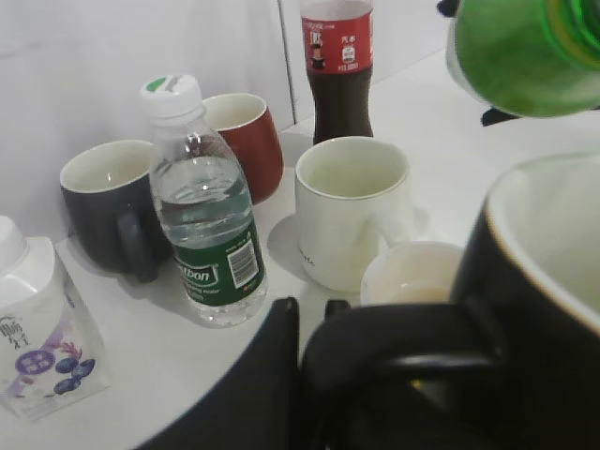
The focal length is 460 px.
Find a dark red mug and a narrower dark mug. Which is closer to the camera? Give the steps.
Dark red mug: pixel (246, 141), depth ≈ 40.7 cm
Narrower dark mug: pixel (108, 201), depth ≈ 33.5 cm
Depths: 33.5 < 40.7
Closer to the camera: narrower dark mug
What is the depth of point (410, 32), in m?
0.663
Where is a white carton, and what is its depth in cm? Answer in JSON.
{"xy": [37, 328], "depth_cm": 25.3}
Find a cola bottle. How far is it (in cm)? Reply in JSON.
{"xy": [337, 66], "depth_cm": 39.4}
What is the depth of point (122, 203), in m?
0.336
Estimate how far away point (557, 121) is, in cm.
51.2
